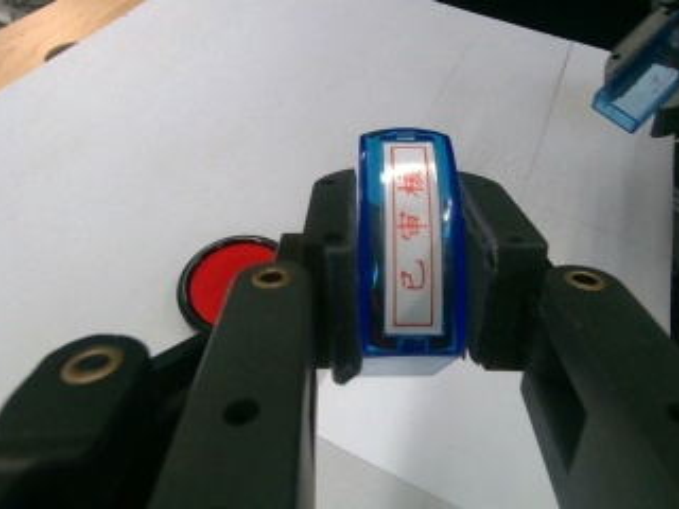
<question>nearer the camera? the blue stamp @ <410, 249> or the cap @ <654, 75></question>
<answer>the blue stamp</answer>
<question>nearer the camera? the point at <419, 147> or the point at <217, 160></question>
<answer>the point at <419, 147></answer>
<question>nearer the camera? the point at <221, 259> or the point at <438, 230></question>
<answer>the point at <438, 230></answer>
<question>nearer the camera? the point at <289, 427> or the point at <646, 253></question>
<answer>the point at <289, 427></answer>
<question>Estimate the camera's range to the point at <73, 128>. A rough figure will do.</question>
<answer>0.35 m</answer>
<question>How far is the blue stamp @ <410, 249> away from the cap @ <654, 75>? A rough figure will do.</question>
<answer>0.16 m</answer>
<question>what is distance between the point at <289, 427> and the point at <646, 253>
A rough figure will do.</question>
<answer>0.33 m</answer>
